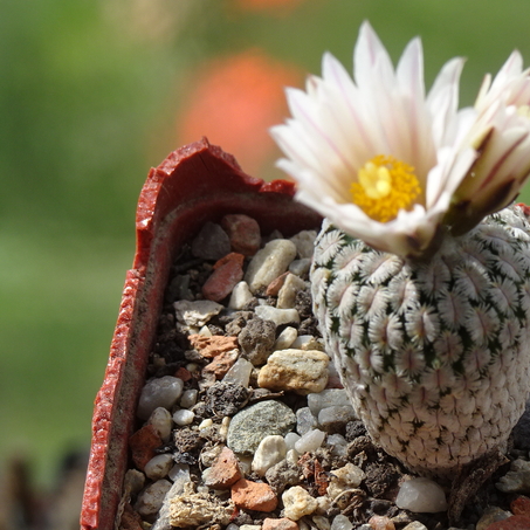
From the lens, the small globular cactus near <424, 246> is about 0.15m away.
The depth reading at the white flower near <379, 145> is 0.15m.
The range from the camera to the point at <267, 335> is 0.19m.
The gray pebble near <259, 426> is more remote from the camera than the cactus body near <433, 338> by 0.03m.
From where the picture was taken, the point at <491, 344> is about 0.16m away.
